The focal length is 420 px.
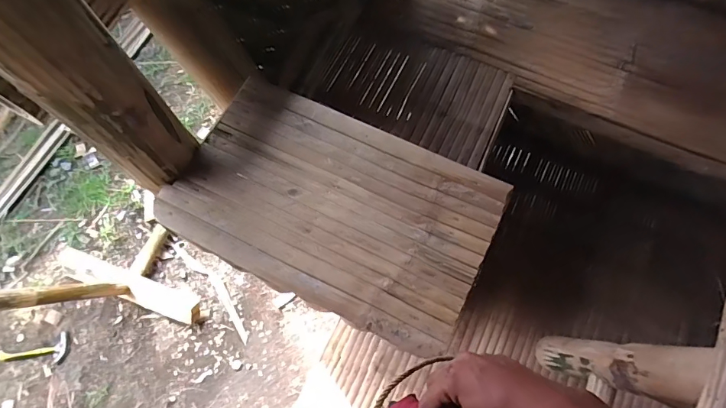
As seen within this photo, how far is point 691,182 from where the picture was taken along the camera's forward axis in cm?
127.6

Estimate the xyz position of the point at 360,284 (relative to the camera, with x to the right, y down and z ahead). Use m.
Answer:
(-0.004, 0.108, 0.571)

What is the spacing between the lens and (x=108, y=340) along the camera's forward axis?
62.38 inches

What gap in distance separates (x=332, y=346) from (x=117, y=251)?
3.378ft

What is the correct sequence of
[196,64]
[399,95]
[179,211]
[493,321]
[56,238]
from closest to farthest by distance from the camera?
[179,211], [196,64], [399,95], [493,321], [56,238]

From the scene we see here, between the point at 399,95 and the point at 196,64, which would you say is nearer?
the point at 196,64

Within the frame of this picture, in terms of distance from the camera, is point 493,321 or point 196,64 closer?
point 196,64

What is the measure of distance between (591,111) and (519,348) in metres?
0.69

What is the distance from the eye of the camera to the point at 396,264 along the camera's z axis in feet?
1.89

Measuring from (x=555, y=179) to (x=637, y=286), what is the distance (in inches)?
16.04

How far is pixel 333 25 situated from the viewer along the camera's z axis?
0.99 m

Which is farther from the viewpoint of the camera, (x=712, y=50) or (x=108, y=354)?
(x=108, y=354)

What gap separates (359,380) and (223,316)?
0.65 metres

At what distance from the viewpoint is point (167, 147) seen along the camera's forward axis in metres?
0.58

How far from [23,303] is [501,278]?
4.541 ft

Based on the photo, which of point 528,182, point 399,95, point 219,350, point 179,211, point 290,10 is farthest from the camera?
point 219,350

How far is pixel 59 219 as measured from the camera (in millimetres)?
1794

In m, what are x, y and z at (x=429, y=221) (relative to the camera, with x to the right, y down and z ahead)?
(0.094, 0.024, 0.597)

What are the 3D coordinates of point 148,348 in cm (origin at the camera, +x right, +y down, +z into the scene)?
(-79.7, 53.8, 157.9)

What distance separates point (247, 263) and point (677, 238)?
129.3 cm

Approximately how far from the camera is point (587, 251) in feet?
4.42

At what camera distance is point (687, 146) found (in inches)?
38.58

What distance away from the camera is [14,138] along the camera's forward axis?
1.98 meters
